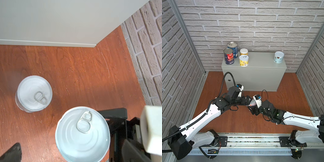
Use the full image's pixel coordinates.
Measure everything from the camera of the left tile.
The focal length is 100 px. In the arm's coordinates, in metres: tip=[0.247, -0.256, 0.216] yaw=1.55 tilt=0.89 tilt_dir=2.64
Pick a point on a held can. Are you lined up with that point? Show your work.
Held can: pixel (82, 135)
Spot straight below the gripper: (31, 131)
Offset right in the picture ≈ 0.038 m
Offset up in the picture ≈ 0.004 m
Picture right, in the arm's axes = (cos(yaw), sin(yaw)) = (cos(1.55), sin(1.55)) = (0.021, 1.000)
Picture up, in the arm's axes = (-sin(yaw), cos(yaw)) = (-1.000, 0.021)
Move = offset right * picture right + offset up * picture up = 0.038 * (0.021, 1.000) + 0.004 * (-1.000, 0.021) = (-0.003, 0.038) m
Target = tip + move = (0.247, -0.256) + (-0.003, 0.038) = (0.244, -0.218) m
Distance to move = sqrt((-0.003)^2 + 0.038^2) = 0.038 m
Lined up (within 0.02 m)? 0.038 >= 0.02, so no
